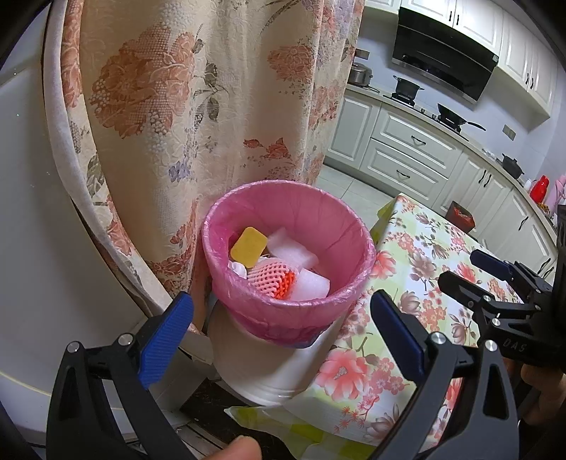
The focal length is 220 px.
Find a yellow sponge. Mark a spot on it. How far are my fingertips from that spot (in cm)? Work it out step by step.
Where the fingertips would meet: pixel (281, 290), depth ~ 13.1 cm
Yellow sponge: pixel (248, 246), depth ~ 39.3 cm
Forward = object depth - fingertip depth = 39.3 - 13.1 = 26.2 cm
Right of the fingertips ~ -5.9 cm
Down from the fingertips ~ -1.1 cm
Total distance = sqrt(forward**2 + right**2 + down**2) = sqrt(26.2**2 + (-5.9)**2 + (-1.1)**2) = 26.9 cm
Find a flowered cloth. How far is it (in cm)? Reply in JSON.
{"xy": [407, 255], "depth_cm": 40.2}
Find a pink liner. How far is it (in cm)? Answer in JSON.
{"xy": [294, 212], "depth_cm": 41.7}
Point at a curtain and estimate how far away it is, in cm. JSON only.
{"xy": [177, 106], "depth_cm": 14.5}
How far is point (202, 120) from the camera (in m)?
0.22
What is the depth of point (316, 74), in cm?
36.0
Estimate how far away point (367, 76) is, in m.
1.40
